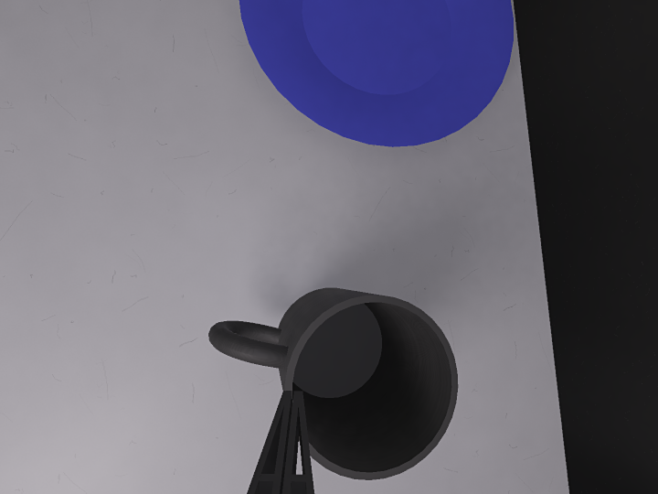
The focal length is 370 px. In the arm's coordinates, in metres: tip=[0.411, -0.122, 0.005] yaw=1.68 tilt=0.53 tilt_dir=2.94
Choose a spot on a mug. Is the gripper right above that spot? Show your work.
Mug: pixel (357, 377)
Where the gripper would land: (287, 382)
Offset right in the image ≈ 0.054 m
Offset up in the image ≈ -0.024 m
Image right, in the arm's axes = (cos(yaw), sin(yaw)) = (cos(1.68), sin(1.68)) = (-0.109, 0.994)
Image up, in the arm's axes = (-sin(yaw), cos(yaw)) = (-0.994, -0.109)
Move = offset right · image right + offset up · image up = 0.054 · (-0.109, 0.994) + (-0.024) · (-0.994, -0.109) = (0.018, 0.056) m
Goal = tip + move = (0.411, -0.122) + (0.018, 0.056) = (0.429, -0.066) m
Distance to move = √(0.018² + 0.056²) = 0.059 m
Lined up (within 0.02 m)? 0.059 ≥ 0.02, so no
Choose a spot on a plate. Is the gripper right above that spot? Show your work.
Plate: pixel (384, 62)
Where the gripper would land: (287, 382)
Offset right in the image ≈ 0.071 m
Offset up in the image ≈ 0.195 m
Image right, in the arm's axes = (cos(yaw), sin(yaw)) = (cos(1.68), sin(1.68)) = (-0.109, 0.994)
Image up, in the arm's axes = (-sin(yaw), cos(yaw)) = (-0.994, -0.109)
Move = offset right · image right + offset up · image up = 0.071 · (-0.109, 0.994) + 0.195 · (-0.994, -0.109) = (-0.202, 0.049) m
Goal = tip + move = (0.411, -0.122) + (-0.202, 0.049) = (0.209, -0.073) m
Distance to move = √((-0.202)² + 0.049²) = 0.208 m
Lined up (within 0.02 m)? 0.208 ≥ 0.02, so no
